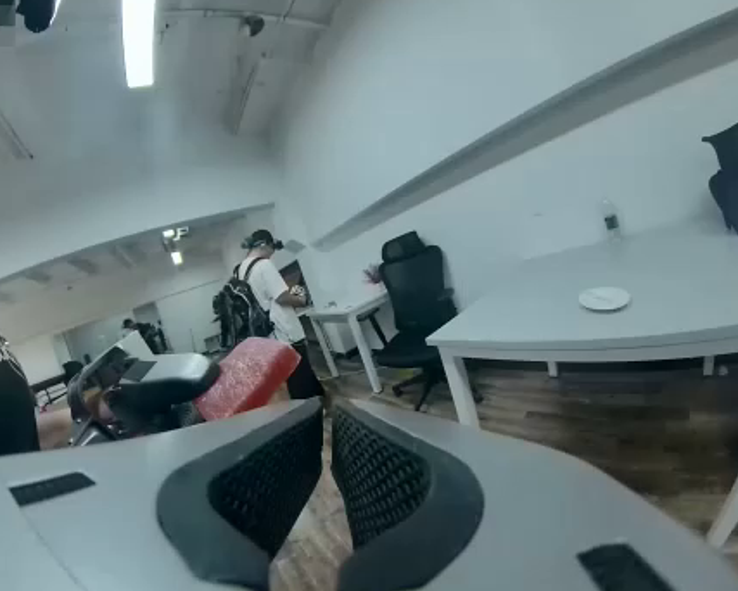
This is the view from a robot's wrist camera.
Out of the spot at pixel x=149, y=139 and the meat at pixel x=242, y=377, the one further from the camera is the spot at pixel x=149, y=139.
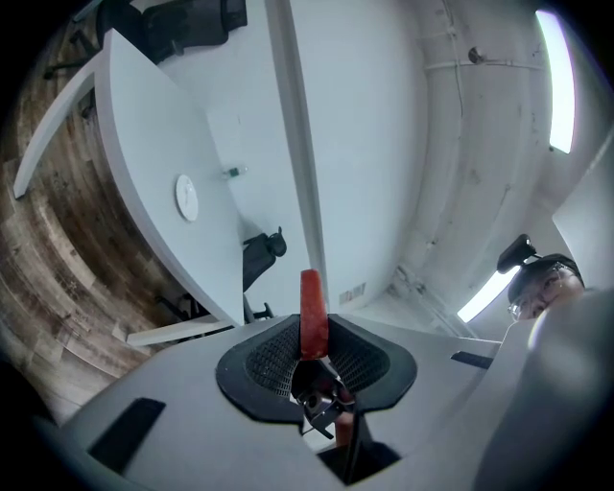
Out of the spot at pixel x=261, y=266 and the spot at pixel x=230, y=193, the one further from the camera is the spot at pixel x=261, y=266.
